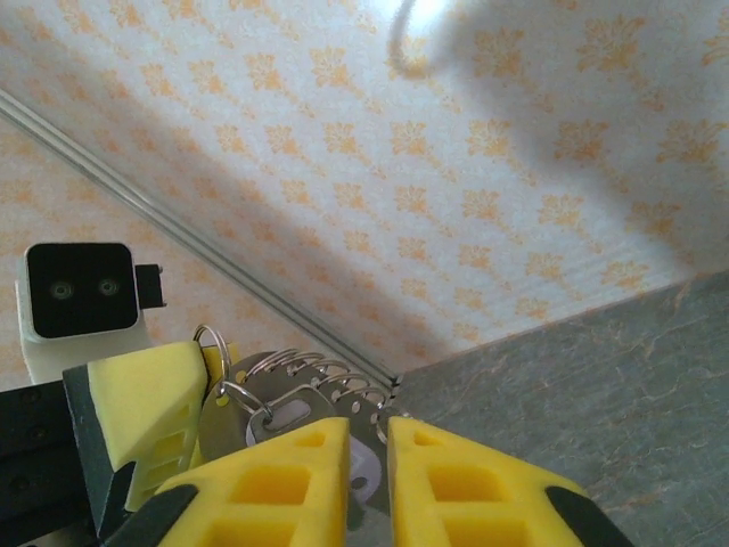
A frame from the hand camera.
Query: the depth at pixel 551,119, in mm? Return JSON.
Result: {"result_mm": 452}
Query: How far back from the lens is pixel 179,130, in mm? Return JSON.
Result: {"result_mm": 674}
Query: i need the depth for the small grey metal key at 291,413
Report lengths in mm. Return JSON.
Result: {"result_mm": 132}
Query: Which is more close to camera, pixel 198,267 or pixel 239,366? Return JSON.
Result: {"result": "pixel 239,366"}
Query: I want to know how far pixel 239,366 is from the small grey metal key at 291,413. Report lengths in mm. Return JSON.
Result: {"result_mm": 22}
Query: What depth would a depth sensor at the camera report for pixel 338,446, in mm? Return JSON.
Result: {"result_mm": 77}
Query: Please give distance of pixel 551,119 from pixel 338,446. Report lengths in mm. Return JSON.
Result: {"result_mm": 460}
